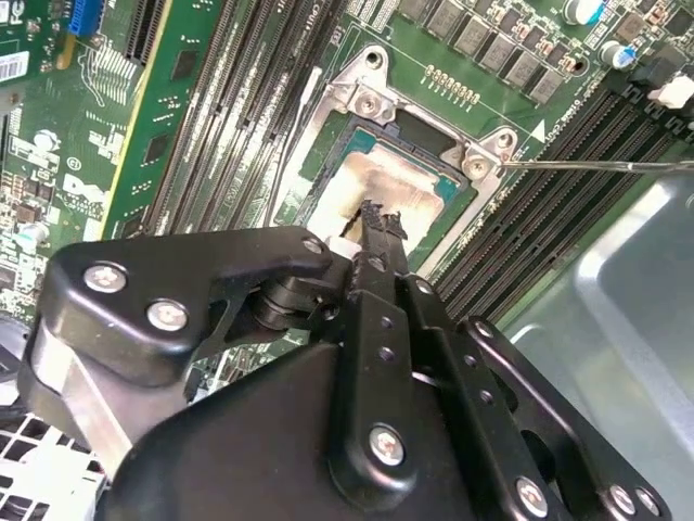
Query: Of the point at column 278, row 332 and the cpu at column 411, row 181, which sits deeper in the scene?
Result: cpu at column 411, row 181
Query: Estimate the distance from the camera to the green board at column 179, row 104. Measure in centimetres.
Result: 14.0
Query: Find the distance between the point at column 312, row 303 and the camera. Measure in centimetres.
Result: 11.1
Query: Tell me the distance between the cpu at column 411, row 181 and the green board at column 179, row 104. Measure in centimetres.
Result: 8.4
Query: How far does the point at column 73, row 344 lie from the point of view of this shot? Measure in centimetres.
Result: 6.5
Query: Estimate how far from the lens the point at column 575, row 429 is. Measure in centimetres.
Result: 9.4
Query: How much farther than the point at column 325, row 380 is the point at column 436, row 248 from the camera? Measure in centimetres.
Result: 10.5
